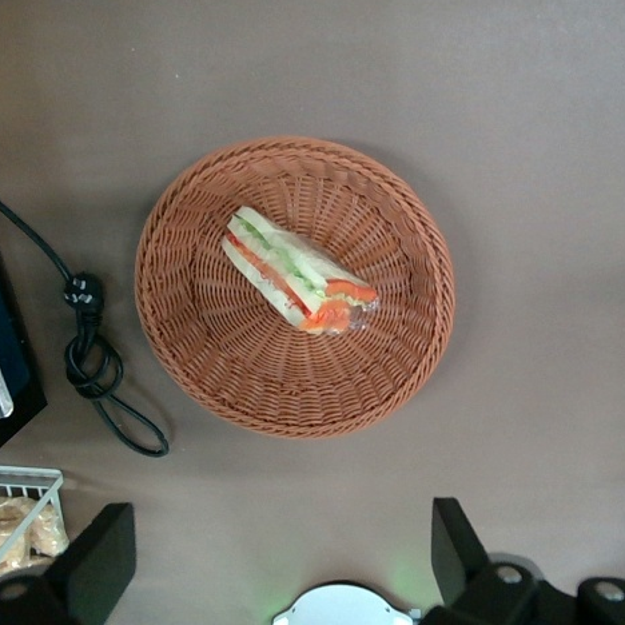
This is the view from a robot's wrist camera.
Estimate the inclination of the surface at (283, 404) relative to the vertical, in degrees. 31
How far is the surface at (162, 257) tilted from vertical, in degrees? 31
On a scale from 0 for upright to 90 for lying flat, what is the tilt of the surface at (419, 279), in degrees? 30
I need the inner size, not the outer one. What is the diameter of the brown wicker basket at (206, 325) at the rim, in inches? 10.7
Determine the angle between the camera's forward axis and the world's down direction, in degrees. 23
